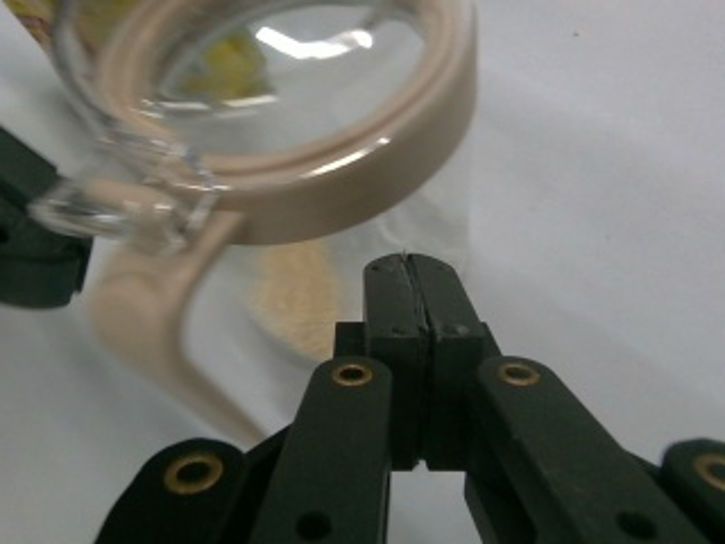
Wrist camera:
The scene depth at the point at column 73, row 402 is 168 millimetres.
The distance separating the point at column 55, row 132 and the point at column 572, row 252 is roughly 243 millimetres.
The distance from the camera to the point at column 667, row 98 minus the distance to the point at column 572, row 252 comes out to 25 millimetres.
From the camera's viewpoint, the farther of the point at column 433, row 320 and the point at column 55, row 132 is the point at column 55, row 132.
The scene depth at the point at column 497, row 175 is 183 millimetres.
From the lens, the point at column 429, row 347 is about 79 millimetres away.
The point at column 73, row 402 lies at a distance from the point at column 497, row 175 of about 170 millimetres.
